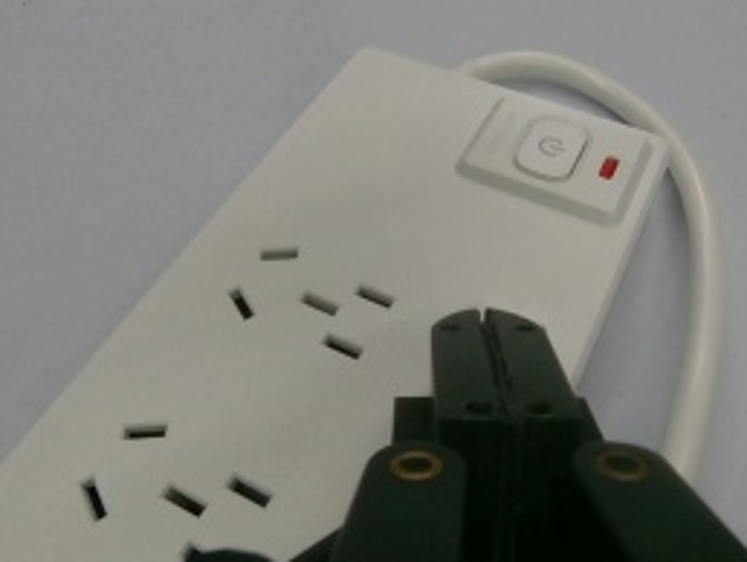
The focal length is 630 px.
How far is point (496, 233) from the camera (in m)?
0.14
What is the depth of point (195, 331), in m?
0.12
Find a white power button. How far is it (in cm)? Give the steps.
Location: (554, 140)
Endpoints: (525, 135), (577, 161)
Span in the image = √((577 - 525)² + (161 - 135)²) = 58 px
Actual span ≈ 1.4 cm
Depth = focal length · actual span / span in the image = 630 · 1.4 / 58 = 15.2 cm
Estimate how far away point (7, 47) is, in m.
0.21
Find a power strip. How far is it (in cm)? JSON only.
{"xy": [444, 195], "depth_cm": 14.1}
